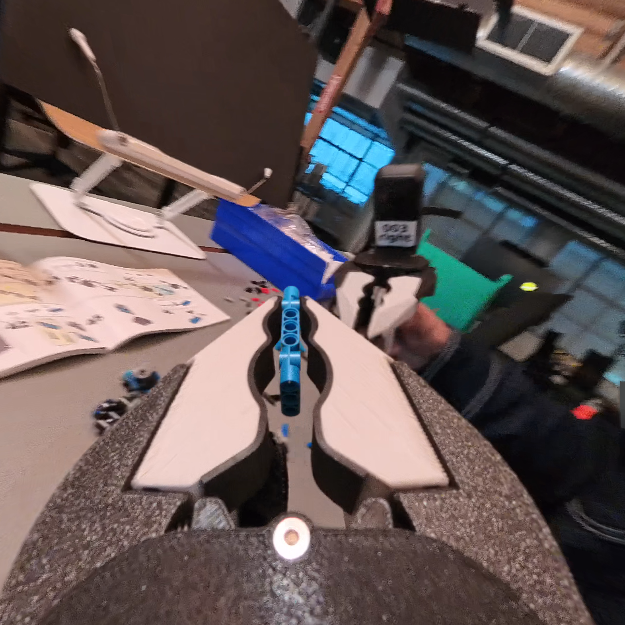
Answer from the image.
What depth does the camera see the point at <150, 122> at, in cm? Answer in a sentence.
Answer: The point at <150, 122> is at a depth of 39.1 centimeters.
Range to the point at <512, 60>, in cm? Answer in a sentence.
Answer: From the lens, the point at <512, 60> is about 294.5 centimeters away.
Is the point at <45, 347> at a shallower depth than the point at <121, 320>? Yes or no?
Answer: Yes.
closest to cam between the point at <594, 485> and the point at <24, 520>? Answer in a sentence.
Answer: Depth-wise, of the point at <594, 485> and the point at <24, 520>, the nearer is the point at <24, 520>.
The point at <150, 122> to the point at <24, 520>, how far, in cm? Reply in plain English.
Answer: Straight-line distance, the point at <150, 122> to the point at <24, 520>: 41.5 centimeters.
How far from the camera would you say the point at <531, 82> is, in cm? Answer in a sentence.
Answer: By my estimate, the point at <531, 82> is 309.3 centimeters from the camera.
